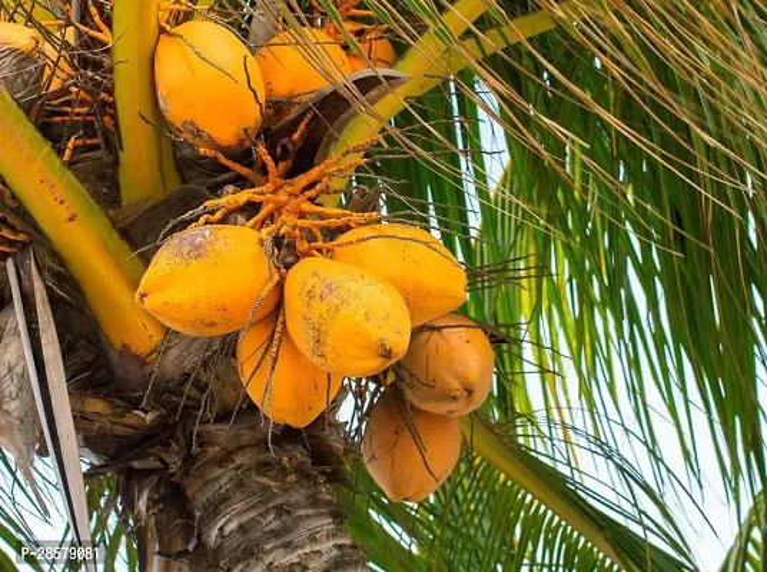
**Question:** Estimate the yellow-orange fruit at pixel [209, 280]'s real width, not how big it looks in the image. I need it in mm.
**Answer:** 153 mm.

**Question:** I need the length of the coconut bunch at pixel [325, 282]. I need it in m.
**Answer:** 0.769 m.

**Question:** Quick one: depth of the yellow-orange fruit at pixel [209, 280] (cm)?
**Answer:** 249.6 cm.

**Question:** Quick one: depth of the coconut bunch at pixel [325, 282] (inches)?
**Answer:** 97.7 in.

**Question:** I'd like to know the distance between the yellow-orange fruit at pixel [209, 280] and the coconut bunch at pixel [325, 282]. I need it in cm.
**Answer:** 16.1 cm.

